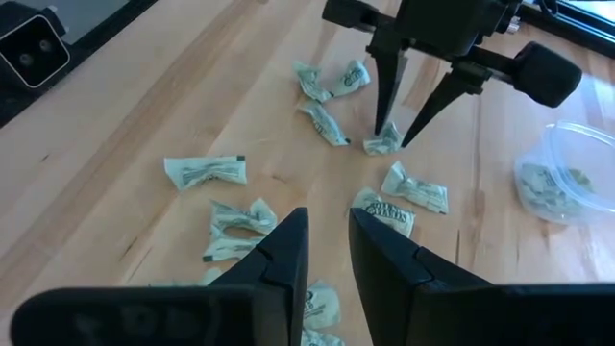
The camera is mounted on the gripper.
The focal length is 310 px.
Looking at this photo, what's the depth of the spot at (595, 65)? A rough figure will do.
45 cm
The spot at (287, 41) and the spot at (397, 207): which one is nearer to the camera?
the spot at (397, 207)
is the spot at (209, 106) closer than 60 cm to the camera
yes
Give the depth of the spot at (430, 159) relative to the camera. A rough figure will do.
30 cm
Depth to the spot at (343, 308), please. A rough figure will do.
22 cm
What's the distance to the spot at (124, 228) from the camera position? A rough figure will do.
21 cm
